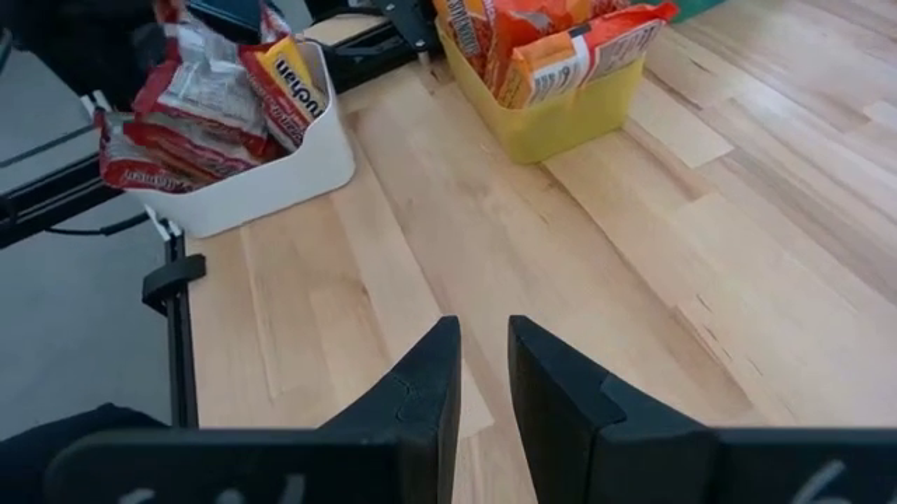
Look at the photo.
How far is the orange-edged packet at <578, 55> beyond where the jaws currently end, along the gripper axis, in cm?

24

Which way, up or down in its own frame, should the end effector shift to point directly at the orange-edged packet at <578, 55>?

up

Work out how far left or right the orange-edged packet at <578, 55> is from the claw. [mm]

78 right

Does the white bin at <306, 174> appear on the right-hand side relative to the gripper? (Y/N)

N

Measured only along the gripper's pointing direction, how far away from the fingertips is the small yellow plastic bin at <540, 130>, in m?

0.28

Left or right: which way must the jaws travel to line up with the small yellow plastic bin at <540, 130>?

right

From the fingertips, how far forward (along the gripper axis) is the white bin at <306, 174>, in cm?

32

